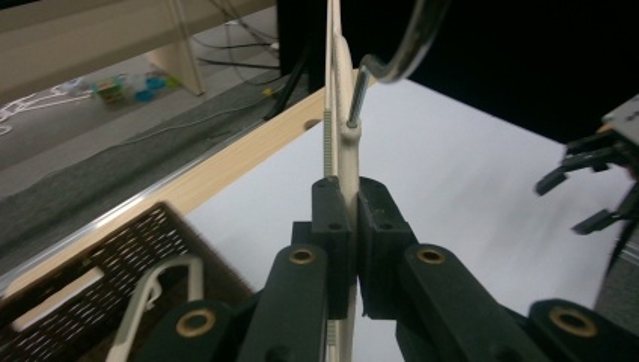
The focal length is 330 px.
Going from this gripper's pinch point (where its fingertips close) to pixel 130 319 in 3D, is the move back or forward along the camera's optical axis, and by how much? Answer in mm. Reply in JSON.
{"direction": "forward", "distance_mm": 261}

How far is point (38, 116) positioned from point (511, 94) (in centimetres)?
202.5

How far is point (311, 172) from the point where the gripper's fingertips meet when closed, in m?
0.444

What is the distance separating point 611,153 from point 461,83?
0.691m

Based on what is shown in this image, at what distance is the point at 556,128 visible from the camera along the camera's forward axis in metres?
0.875

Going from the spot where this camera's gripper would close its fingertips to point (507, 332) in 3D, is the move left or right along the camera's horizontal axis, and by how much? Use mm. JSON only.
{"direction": "right", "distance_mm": 20}

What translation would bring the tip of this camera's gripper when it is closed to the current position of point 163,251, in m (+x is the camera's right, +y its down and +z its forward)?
(-0.201, 0.078, 0.285)

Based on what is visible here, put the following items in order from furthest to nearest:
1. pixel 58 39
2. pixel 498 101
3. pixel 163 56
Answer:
pixel 163 56 → pixel 58 39 → pixel 498 101

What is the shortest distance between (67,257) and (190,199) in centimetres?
17.7

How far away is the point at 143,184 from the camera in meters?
1.310

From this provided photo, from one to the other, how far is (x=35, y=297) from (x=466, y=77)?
3.493 feet

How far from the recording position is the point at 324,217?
3.37 inches

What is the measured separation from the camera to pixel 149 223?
366mm

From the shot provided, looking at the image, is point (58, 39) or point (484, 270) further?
point (58, 39)

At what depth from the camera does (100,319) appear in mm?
375

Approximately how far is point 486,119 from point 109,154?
1.470 meters

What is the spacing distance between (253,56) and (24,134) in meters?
1.208

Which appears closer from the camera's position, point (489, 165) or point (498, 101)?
point (489, 165)

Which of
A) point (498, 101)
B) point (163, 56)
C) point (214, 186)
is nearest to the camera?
point (214, 186)

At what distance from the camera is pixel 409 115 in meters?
0.660

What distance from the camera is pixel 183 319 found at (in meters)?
0.057

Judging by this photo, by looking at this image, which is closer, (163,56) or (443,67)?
(443,67)

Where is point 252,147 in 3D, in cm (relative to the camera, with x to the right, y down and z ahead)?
(-12.7, -6.4, 61.7)

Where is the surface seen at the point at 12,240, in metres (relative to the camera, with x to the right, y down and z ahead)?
(-1.078, 0.208, 1.140)

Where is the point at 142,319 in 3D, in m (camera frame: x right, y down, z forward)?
(-0.211, 0.164, 0.386)

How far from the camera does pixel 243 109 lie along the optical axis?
164.4 cm

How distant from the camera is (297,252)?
0.073 metres
